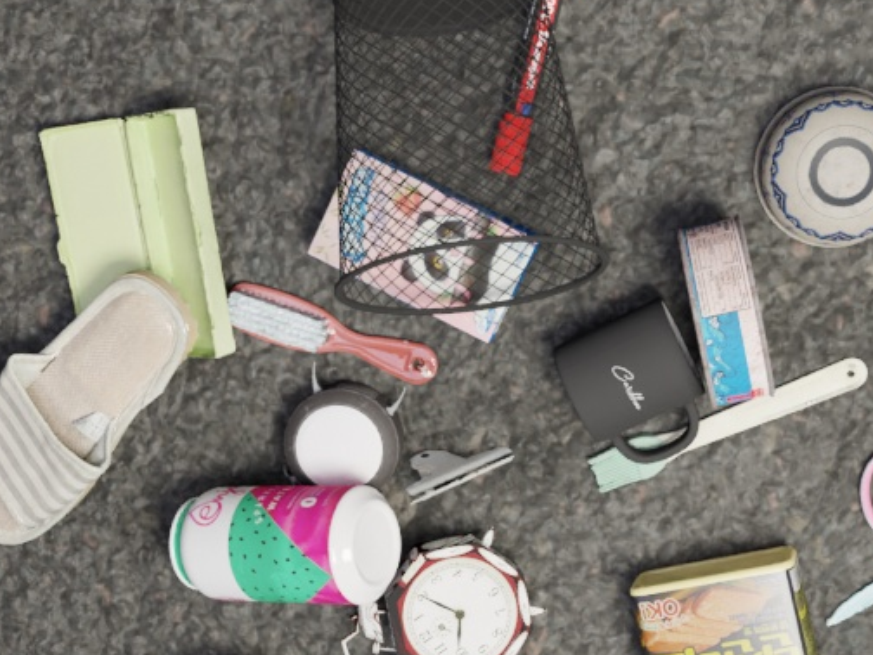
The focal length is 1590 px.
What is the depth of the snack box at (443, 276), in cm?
118.4
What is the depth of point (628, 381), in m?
1.129
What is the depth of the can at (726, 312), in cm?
111.7
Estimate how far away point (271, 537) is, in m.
1.160
